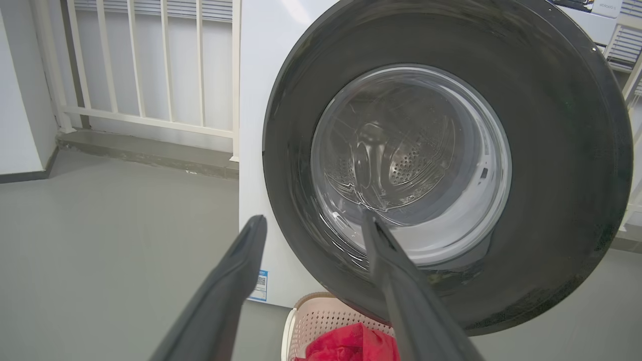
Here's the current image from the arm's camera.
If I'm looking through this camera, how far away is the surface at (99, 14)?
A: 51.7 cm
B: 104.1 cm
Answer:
B
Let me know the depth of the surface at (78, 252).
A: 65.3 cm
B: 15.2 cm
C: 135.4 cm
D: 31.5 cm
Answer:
A
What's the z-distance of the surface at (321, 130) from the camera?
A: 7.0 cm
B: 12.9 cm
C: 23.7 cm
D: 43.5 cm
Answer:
D
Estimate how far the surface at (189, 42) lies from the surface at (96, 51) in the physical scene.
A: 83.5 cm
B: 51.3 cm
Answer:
B
